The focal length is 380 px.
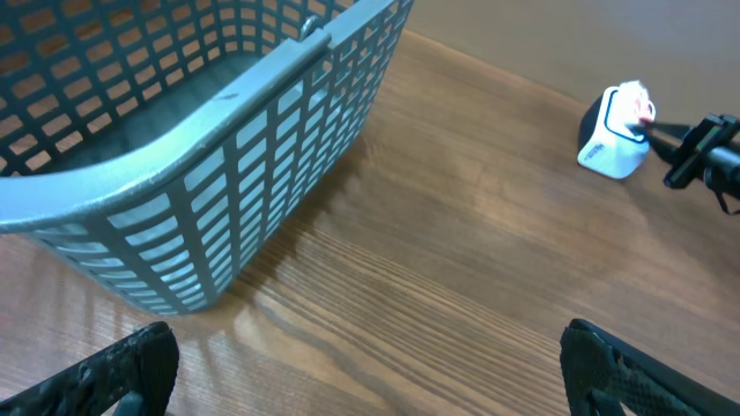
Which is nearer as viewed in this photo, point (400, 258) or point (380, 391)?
point (380, 391)

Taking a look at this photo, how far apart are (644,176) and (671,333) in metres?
0.28

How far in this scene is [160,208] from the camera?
186mm

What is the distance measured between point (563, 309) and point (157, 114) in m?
0.56

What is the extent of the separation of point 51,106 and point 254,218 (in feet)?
0.97

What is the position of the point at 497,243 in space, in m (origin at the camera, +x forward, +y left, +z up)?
(0.494, -0.167, -0.045)

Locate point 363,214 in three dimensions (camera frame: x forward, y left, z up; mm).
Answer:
(475, 9, -7)

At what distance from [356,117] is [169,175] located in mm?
288

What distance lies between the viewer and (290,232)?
44.1 centimetres

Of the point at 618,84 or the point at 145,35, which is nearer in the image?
the point at 145,35

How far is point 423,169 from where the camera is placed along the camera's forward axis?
53.9cm

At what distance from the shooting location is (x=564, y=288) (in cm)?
47.6

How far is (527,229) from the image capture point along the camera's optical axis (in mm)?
517

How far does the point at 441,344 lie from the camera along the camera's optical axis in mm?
404

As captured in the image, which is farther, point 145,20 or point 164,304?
point 145,20

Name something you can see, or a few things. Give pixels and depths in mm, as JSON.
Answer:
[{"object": "scanner", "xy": [607, 151], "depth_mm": 580}]

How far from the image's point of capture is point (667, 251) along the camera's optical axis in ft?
1.80

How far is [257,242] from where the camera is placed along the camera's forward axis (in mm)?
356
